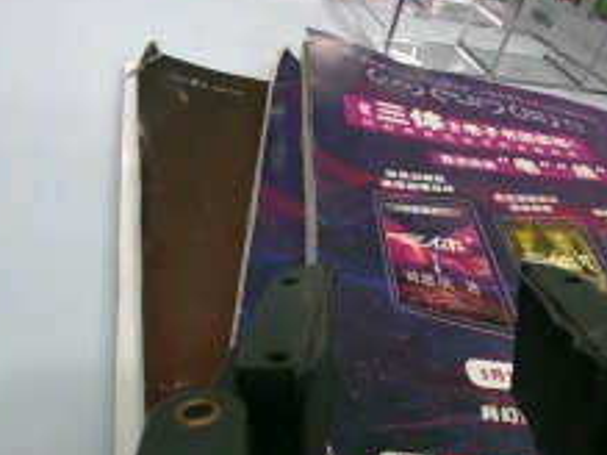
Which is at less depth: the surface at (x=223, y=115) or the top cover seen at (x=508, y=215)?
The top cover seen at (x=508, y=215)
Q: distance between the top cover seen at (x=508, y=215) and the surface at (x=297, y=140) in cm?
Approximately 8.8 centimeters
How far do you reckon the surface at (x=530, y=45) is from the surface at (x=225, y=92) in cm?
Approximately 29.4 centimeters
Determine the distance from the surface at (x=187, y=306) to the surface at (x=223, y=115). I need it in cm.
Approximately 11.4 centimeters
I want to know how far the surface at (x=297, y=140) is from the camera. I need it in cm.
Approximately 24.2 centimeters
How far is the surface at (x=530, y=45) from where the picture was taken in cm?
Approximately 46.6 centimeters
